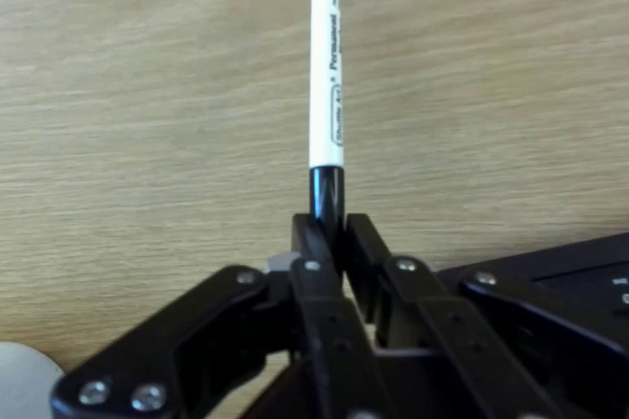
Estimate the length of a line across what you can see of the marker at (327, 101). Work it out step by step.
Physical span: about 1.1 cm
Endpoints: (309, 101), (341, 101)
Apparent span = 341 - 309 = 32 px
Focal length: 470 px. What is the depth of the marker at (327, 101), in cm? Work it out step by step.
Depth = focal length * physical span / apparent span = 470 * 1.1 / 32 = 16.2 cm
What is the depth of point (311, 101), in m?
0.173
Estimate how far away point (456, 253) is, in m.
0.217
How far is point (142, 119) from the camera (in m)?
0.226
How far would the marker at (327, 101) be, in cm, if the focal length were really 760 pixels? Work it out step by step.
Depth = focal length * physical span / apparent span = 760 * 1.1 / 32 = 26.1 cm
